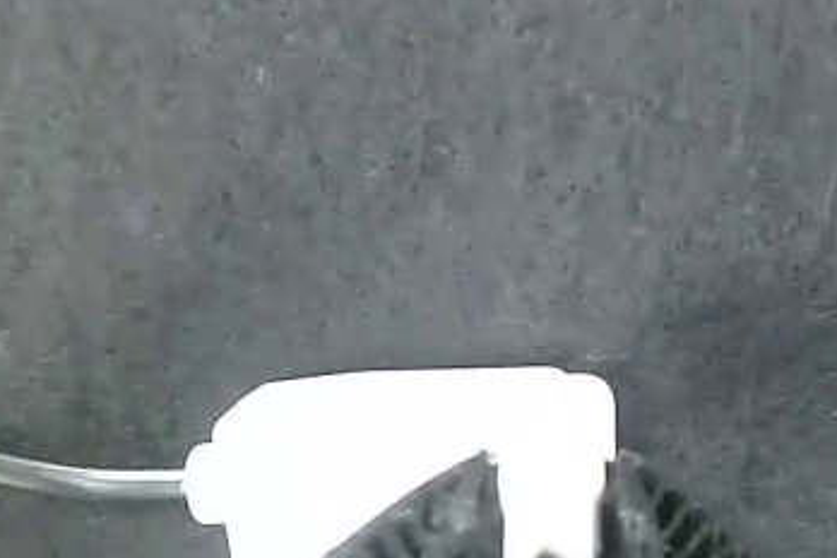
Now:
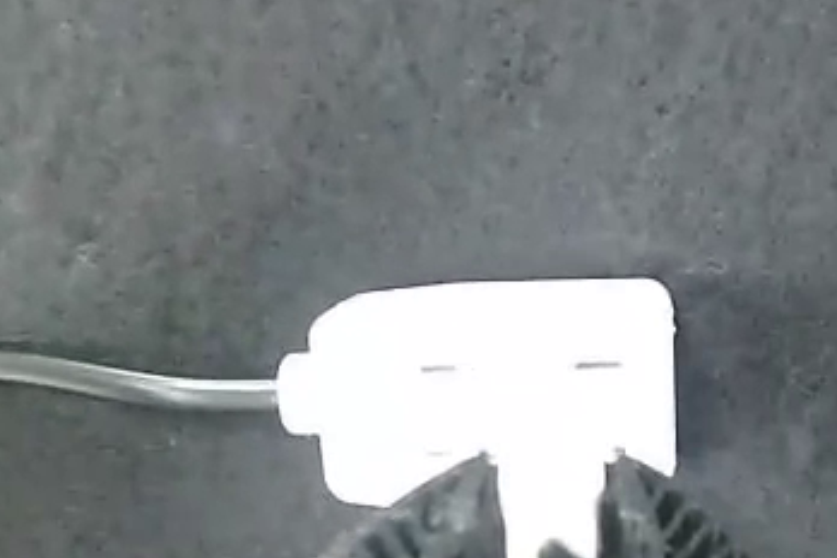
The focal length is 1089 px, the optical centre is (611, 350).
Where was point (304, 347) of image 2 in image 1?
[210, 439]
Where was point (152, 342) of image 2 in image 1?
[67, 427]
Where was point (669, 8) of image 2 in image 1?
[565, 102]
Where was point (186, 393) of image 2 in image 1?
[97, 483]
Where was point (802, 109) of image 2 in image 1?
[696, 198]
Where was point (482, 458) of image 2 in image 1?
moved
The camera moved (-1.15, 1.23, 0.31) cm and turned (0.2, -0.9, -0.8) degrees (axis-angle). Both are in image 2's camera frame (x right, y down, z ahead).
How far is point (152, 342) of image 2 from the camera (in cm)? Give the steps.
Same point in image 1: (67, 427)
Lens distortion: small
Corrected for the turn = (67, 427) rotated by (-0.2, 0.9, 0.8) degrees = (87, 423)
Shift in y = 423 - 342 = 81 px
Pixels from centre = 423 - 350 = 73 px
Depth = (focal length · move down - pixels from centre · move ahead) / shift = (1089 · 1.23 - 73 · 0.31) / 81 = (1339.47 - 22.63) / 81 = 1316.84 / 81 = 16.3 cm
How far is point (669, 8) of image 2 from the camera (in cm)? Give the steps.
Same point in image 1: (565, 102)
Lens distortion: small
Corrected for the turn = (565, 102) rotated by (-0.2, 0.9, 0.8) degrees = (586, 106)
Shift in y = 106 - 8 = 98 px
Pixels from centre = 106 - 350 = -244 px
Depth = (focal length · move down - pixels from centre · move ahead) / shift = (1089 · 1.23 - (-244) · 0.31) / 98 = (1339.47 - (-75.64)) / 98 = 1415.11 / 98 = 14.4 cm
